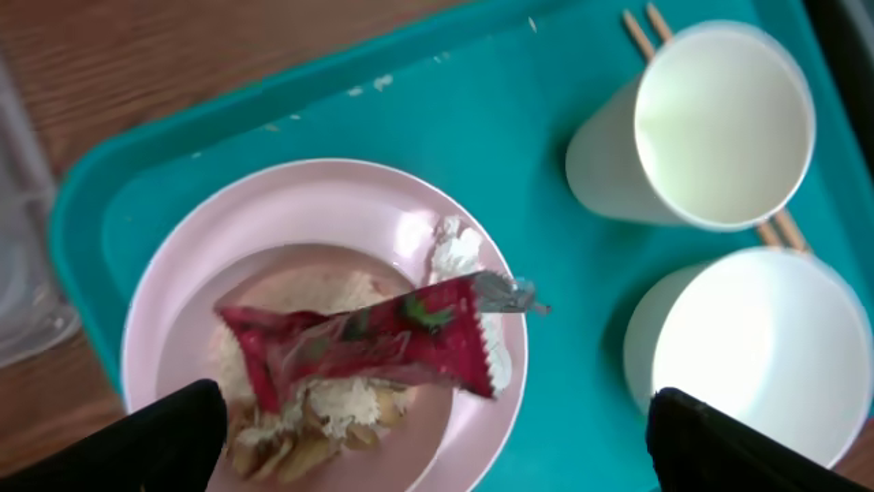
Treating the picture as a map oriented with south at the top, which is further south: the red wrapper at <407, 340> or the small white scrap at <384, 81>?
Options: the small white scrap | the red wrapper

the small white scrap

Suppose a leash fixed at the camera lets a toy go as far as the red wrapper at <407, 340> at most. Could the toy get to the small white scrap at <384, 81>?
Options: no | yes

no

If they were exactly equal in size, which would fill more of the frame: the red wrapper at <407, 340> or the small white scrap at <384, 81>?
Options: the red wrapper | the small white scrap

the red wrapper

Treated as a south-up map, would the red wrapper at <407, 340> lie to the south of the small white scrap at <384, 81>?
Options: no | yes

no

